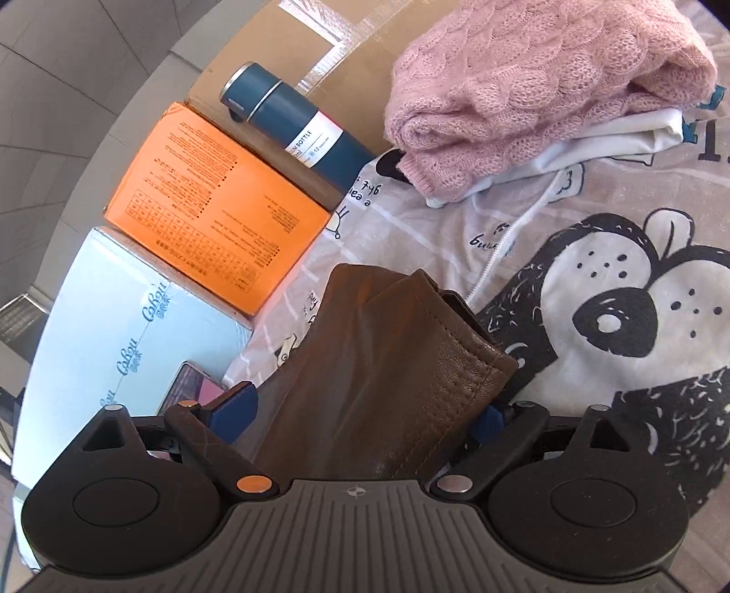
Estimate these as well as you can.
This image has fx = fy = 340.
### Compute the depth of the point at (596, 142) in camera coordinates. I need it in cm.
13.9 centimetres

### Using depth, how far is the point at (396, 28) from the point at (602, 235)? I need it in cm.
42.9 centimetres

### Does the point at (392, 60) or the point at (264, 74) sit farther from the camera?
The point at (392, 60)

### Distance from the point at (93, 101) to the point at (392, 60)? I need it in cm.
341.1 centimetres

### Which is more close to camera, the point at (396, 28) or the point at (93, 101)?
The point at (396, 28)

